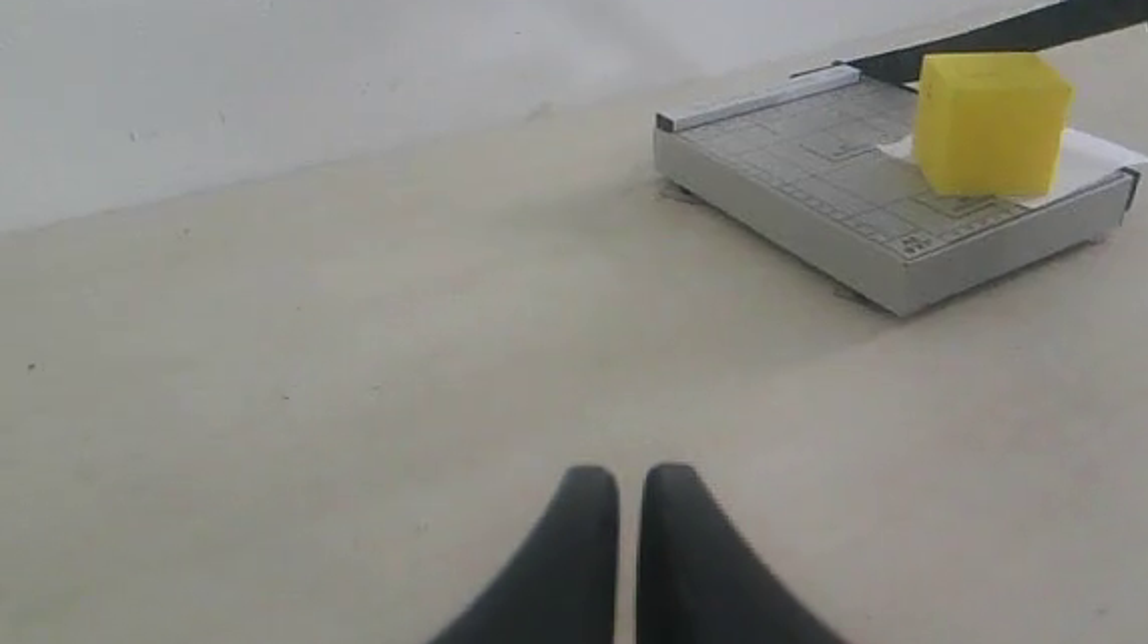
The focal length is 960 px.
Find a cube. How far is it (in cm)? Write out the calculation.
Position in the image: (992, 109)
Edges: (992, 53), (992, 193)
Size in the image = 193 - 53 = 140 px
Physical size ≈ 7.9 cm
Distance = focal length * physical size / size in the image = 960 * 7.9 / 140 = 54.2 cm
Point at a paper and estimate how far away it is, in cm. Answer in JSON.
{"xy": [1090, 155], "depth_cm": 56.8}
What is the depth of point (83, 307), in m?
0.520
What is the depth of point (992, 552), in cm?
36.4
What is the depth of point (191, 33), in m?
0.593
